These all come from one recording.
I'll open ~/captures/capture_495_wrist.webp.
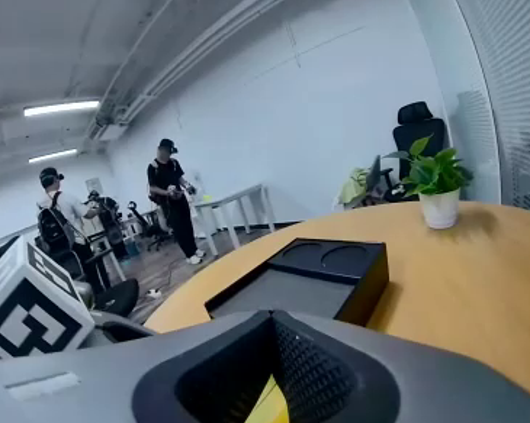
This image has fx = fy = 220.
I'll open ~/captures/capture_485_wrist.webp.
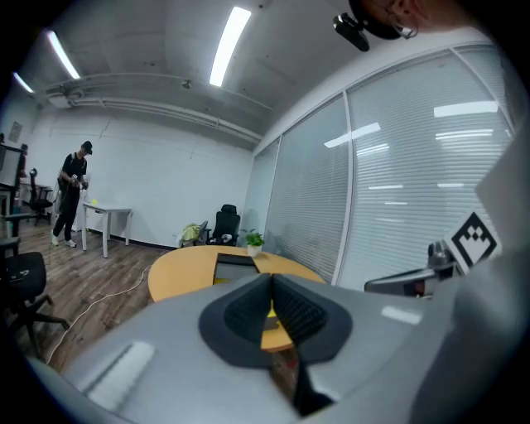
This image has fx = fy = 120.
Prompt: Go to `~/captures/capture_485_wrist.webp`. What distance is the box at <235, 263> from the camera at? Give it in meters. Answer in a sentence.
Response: Seen from the camera, the box at <235, 263> lies at a depth of 0.60 m.

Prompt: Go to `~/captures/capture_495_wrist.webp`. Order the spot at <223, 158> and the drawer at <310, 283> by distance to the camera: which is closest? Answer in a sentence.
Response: Between the spot at <223, 158> and the drawer at <310, 283>, the one closer to the camera is the drawer at <310, 283>.

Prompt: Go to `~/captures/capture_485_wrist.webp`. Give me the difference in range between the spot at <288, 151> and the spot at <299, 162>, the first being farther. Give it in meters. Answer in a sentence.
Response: Measured from the camera, the spot at <288, 151> sits behind the spot at <299, 162> by 0.25 m.

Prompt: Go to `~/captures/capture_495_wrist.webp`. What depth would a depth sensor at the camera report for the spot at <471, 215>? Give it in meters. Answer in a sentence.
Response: The camera sees the spot at <471, 215> at a depth of 0.46 m.

